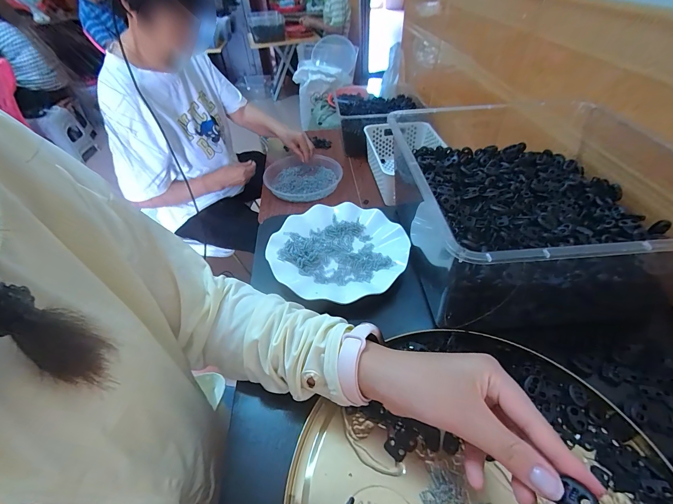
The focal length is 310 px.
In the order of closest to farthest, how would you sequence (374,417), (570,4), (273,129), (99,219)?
(99,219) < (374,417) < (570,4) < (273,129)

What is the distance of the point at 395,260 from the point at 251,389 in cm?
22.7

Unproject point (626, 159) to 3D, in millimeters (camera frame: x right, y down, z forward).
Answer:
(372, -119, 402)

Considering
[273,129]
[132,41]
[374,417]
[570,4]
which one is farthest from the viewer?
[273,129]

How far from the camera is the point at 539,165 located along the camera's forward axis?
0.464 m

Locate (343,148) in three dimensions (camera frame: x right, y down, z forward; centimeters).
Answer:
(2.3, -36.7, 111.2)

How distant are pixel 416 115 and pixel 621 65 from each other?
65.0cm

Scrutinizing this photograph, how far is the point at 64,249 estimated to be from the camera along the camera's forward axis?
7.33 inches

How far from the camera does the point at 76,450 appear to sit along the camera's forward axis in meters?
0.152

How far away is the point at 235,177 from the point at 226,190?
66 mm

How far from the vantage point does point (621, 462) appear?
0.257 metres

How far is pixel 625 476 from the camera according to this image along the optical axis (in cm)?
25.1

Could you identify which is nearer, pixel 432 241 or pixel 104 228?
pixel 104 228

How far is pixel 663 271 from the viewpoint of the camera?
0.286 meters

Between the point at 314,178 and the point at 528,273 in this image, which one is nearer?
the point at 528,273

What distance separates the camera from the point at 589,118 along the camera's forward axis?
456 mm

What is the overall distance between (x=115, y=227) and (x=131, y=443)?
14.0 centimetres

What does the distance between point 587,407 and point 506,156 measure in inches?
13.32

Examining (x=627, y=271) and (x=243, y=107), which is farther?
(x=243, y=107)

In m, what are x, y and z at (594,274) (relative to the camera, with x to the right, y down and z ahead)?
(0.235, 0.021, 0.286)

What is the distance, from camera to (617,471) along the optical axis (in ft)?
0.831

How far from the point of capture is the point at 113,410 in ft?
0.576

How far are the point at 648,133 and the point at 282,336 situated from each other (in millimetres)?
488
